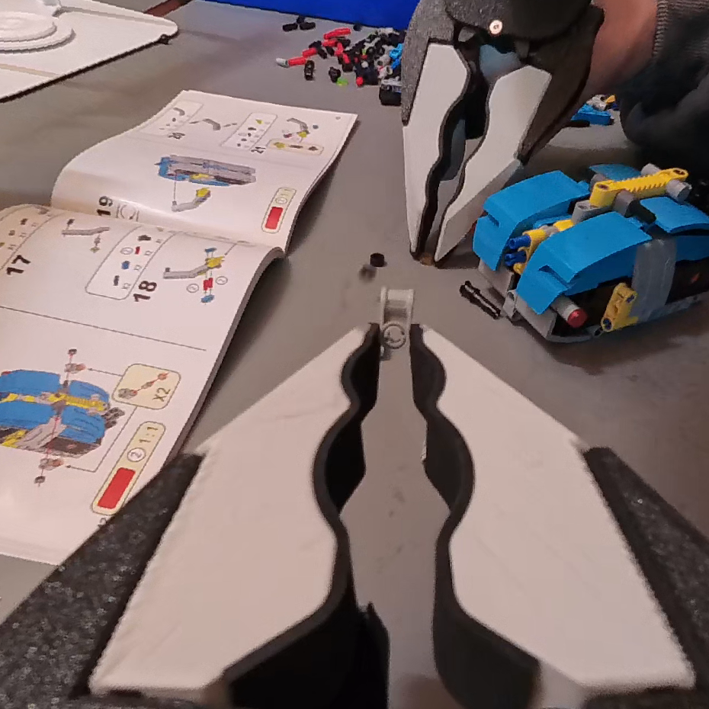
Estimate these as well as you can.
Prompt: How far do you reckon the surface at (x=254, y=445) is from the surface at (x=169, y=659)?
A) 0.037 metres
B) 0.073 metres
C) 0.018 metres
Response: A

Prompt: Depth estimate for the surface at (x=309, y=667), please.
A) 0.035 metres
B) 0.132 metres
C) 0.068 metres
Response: C

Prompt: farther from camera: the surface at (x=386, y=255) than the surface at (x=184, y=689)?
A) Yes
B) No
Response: A

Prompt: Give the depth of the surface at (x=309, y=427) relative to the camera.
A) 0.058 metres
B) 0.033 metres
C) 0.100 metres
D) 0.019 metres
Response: C

